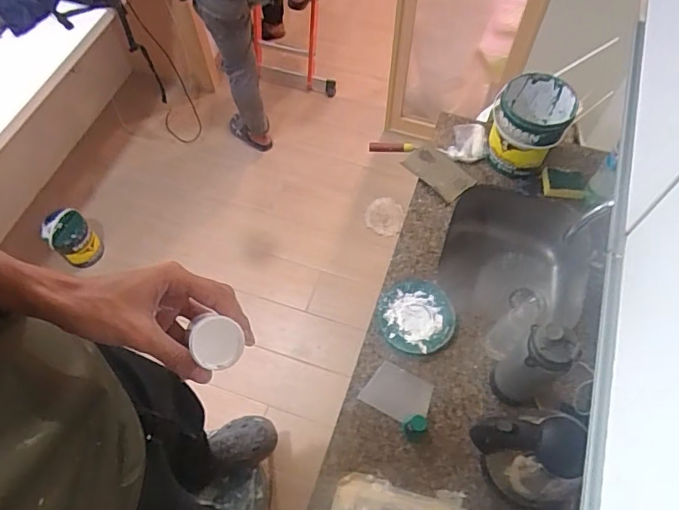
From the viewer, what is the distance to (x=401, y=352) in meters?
1.093

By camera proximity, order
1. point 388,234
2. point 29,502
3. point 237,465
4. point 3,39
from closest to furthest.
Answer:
point 29,502
point 237,465
point 3,39
point 388,234

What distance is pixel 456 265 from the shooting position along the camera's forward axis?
1519 millimetres

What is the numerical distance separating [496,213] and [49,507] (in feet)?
4.139

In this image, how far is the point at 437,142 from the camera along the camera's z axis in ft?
4.465

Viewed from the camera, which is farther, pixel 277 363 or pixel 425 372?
pixel 277 363

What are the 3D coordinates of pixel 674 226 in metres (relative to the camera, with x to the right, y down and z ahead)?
(0.531, -0.045, 0.801)

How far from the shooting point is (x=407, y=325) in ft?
3.647

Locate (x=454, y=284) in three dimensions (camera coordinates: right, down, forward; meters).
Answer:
(0.349, 0.088, 1.532)

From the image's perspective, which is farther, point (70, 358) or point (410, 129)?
point (410, 129)

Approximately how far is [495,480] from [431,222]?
1.943ft

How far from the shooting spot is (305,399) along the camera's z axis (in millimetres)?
1929

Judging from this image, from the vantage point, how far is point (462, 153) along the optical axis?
4.321ft

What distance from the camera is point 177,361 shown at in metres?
0.375

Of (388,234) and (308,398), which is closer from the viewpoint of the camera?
(308,398)

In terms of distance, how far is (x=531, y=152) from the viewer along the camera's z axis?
1.197 m

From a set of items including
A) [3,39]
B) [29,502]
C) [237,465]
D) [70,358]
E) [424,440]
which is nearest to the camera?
[29,502]

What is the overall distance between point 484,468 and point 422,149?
0.790 m

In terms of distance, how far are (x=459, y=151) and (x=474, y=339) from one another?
1.657ft

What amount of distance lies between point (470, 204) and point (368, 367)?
1.916ft

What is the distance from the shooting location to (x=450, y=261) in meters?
1.521

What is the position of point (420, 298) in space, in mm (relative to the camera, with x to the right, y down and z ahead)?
(182, 97, 1131)

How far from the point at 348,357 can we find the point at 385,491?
1.046m
